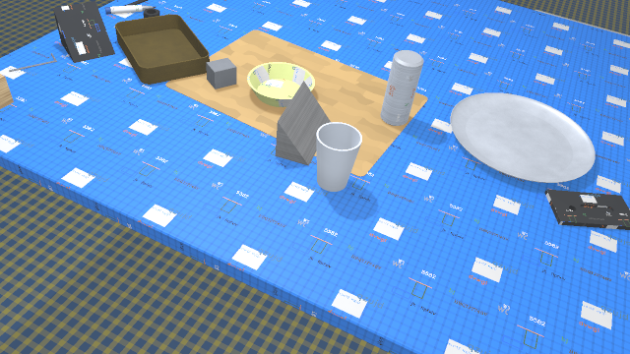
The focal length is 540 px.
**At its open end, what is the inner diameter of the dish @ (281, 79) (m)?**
Approximately 0.12 meters

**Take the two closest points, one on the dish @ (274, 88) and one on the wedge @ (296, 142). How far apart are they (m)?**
Approximately 0.01 meters

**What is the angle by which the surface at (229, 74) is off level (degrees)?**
Approximately 89 degrees

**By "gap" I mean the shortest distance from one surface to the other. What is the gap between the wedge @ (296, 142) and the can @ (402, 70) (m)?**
Approximately 0.10 meters

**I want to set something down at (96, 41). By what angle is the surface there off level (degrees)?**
Approximately 43 degrees

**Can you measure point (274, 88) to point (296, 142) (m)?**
Approximately 0.21 meters

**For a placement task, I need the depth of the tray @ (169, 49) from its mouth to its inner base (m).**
Approximately 0.03 meters

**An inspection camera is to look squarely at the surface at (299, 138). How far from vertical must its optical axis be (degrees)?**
Approximately 51 degrees

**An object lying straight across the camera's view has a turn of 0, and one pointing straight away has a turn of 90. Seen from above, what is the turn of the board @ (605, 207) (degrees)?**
Approximately 1 degree

